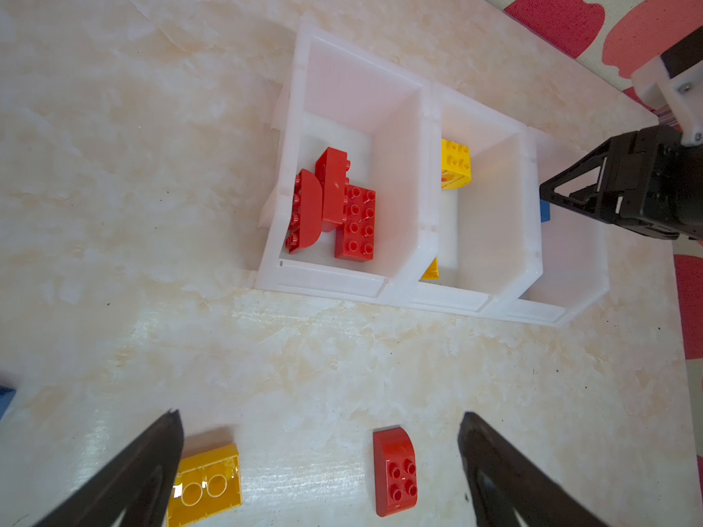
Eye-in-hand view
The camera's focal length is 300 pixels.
<question>How far into the scene is the red brick at (395, 470), counting from the camera?
A. 16 cm
B. 27 cm</question>
<answer>B.</answer>
<question>In three-dimensional space, how far apart are the red brick at (395, 470) and the yellow brick at (205, 484)?
A. 9 cm
B. 16 cm</question>
<answer>B.</answer>
<question>Compute the depth of the yellow brick at (205, 484) in camera coordinates.
A. 19 cm
B. 10 cm</question>
<answer>A.</answer>
<question>How far is pixel (172, 50) from me, looking through this camera?
A. 40 cm
B. 69 cm
C. 24 cm</question>
<answer>C.</answer>
<question>Say the depth of pixel (103, 310).
A. 5 cm
B. 19 cm
C. 13 cm
D. 8 cm</question>
<answer>B.</answer>
<question>Please report the distance between the lens and pixel (311, 157).
A. 28 cm
B. 9 cm
C. 16 cm</question>
<answer>A.</answer>
<question>Compute the depth of pixel (217, 412) in camera coordinates.
A. 22 cm
B. 37 cm
C. 8 cm
D. 13 cm</question>
<answer>A.</answer>
